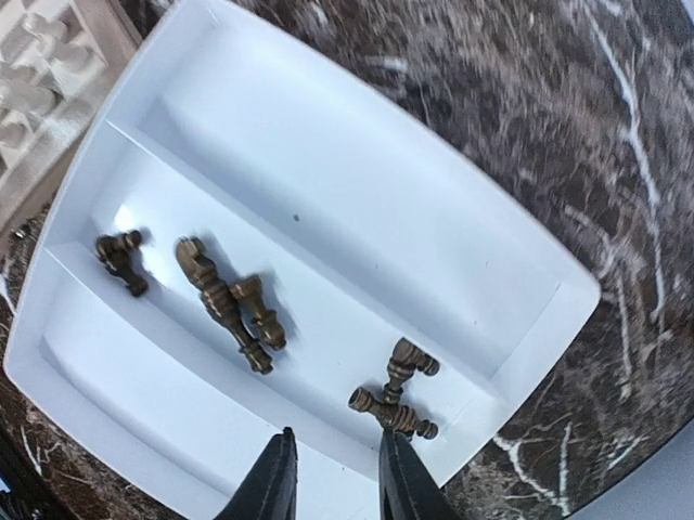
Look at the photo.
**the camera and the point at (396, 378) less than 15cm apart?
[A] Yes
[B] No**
B

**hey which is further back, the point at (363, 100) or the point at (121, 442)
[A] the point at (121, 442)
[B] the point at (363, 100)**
A

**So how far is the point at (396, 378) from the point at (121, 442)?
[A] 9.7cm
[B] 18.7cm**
B

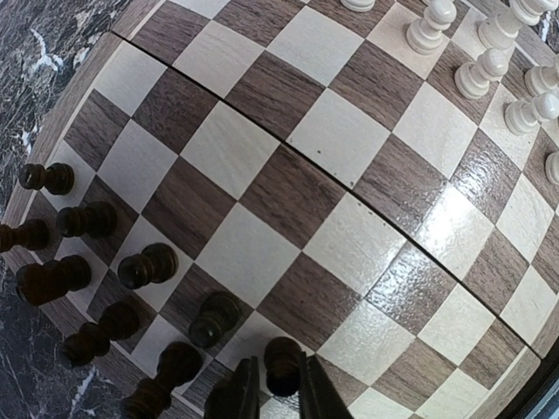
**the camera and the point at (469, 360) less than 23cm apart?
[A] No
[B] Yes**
B

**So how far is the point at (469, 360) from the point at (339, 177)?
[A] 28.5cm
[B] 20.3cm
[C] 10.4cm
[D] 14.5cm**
C

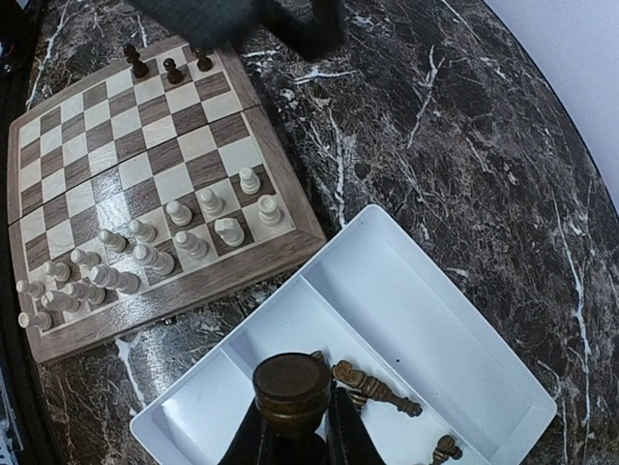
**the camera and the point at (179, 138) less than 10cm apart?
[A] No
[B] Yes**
A

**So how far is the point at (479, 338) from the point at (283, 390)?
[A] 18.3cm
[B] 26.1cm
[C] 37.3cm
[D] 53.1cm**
B

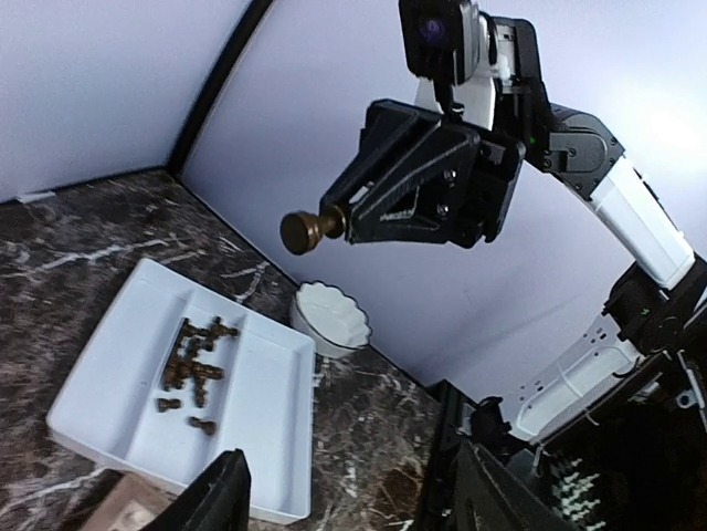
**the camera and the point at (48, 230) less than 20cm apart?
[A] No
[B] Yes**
A

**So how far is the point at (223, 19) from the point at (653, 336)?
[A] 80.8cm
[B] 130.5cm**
A

